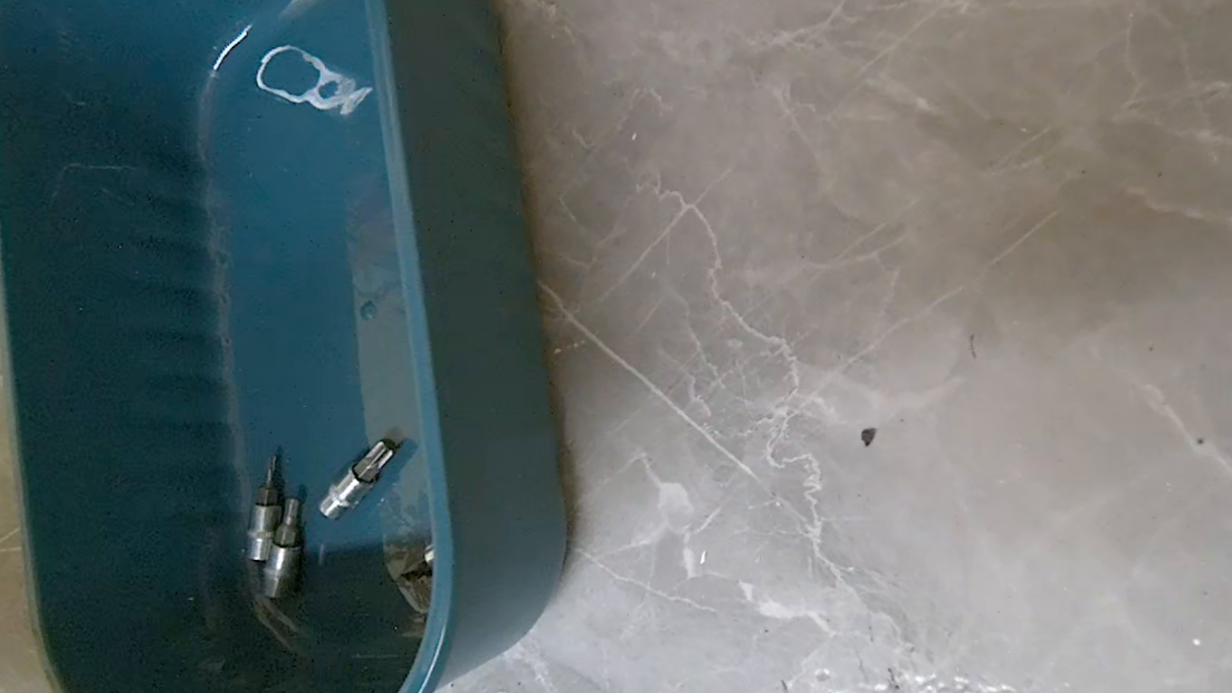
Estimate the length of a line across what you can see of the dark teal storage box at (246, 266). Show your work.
Actual size ≈ 16.8 cm
Endpoints: (0, 298), (525, 230)
Apparent size = sqrt((525 - 0)^2 + (298 - 230)^2) = 529 px
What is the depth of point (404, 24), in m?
0.185
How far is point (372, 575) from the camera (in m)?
0.262
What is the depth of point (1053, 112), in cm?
18.6
